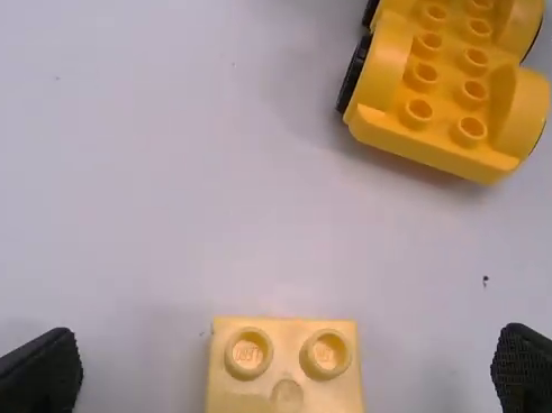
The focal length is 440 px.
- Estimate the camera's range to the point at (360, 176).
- 14.1 cm
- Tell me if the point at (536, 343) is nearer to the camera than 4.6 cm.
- No
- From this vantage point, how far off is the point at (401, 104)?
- 13.1 cm
